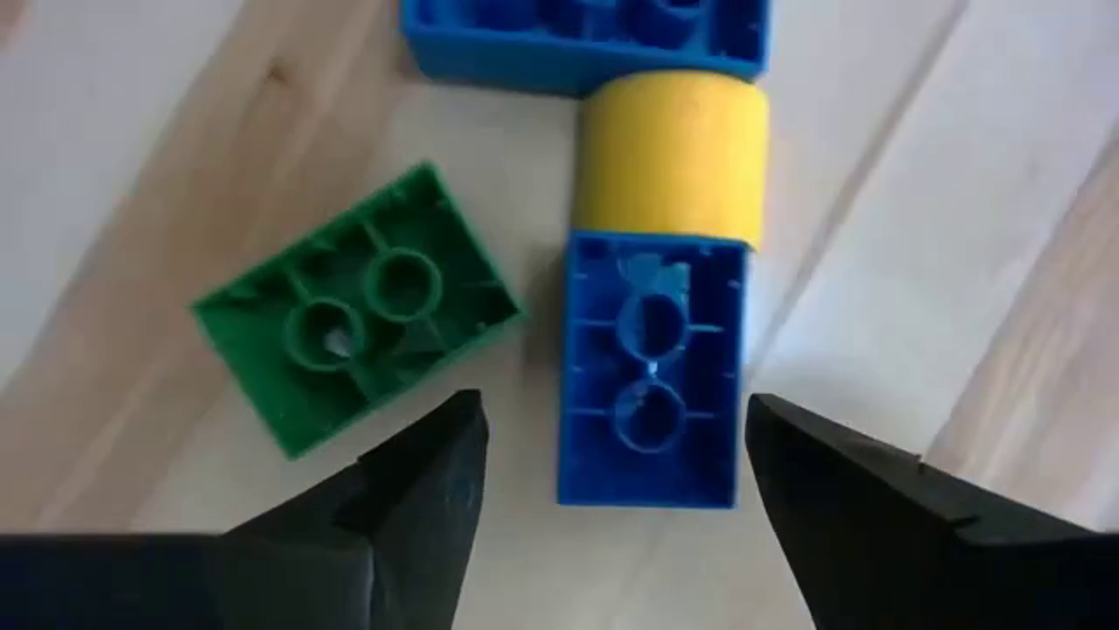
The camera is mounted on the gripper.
Next: overall length of the green brick at pixel (x=359, y=305). Measure in mm.
46mm.
Could you tell me the width of the yellow block? Measure in mm.
37mm.
How wide does the green brick at pixel (x=359, y=305) measure? Measure in mm.
32mm.
Along the viewing direction, how far away is the green brick at pixel (x=359, y=305)? Measure in mm.
103mm.
How far apart, point to point, are the yellow block at pixel (x=674, y=160) and the small blue brick at pixel (x=651, y=394)? Measure in mm.
42mm.
